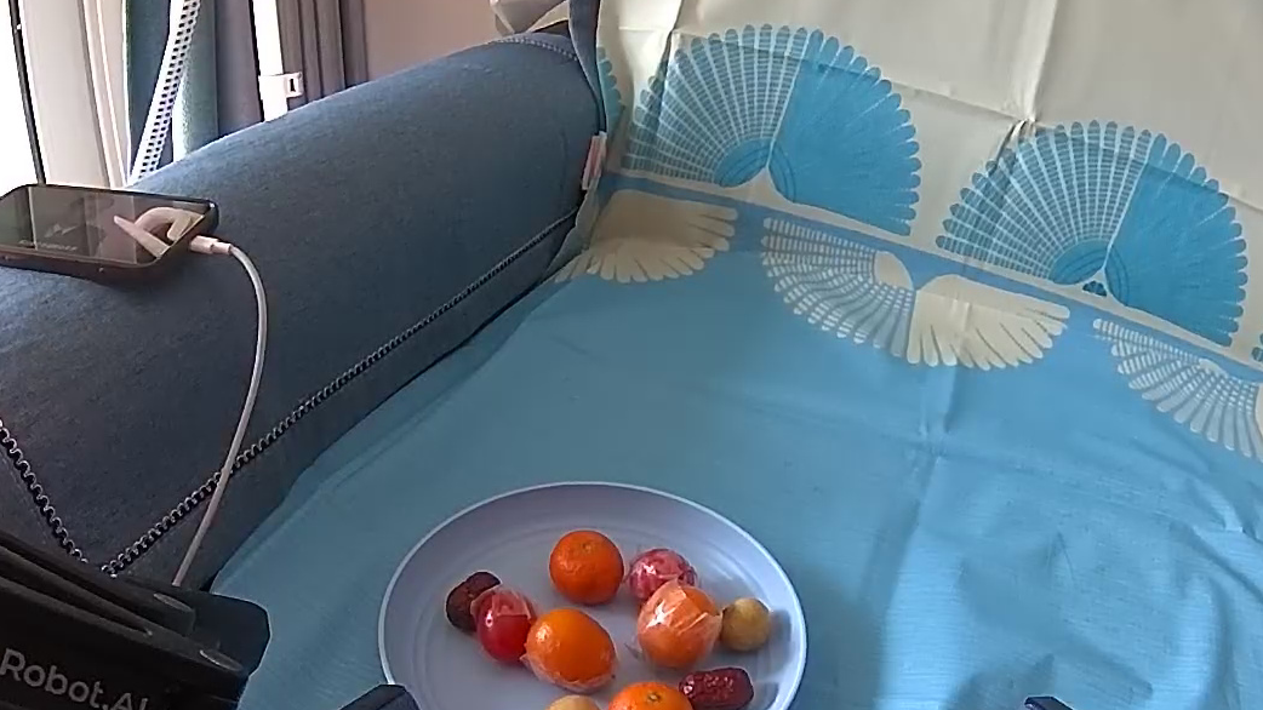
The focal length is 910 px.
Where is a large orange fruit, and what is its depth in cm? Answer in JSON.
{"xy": [566, 650], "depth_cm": 39.0}
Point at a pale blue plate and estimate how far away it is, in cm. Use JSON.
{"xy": [479, 704], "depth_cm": 39.0}
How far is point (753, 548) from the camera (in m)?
0.463
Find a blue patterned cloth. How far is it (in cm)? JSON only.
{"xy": [998, 497], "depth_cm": 55.2}
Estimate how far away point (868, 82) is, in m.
0.709
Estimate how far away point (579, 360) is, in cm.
62.5
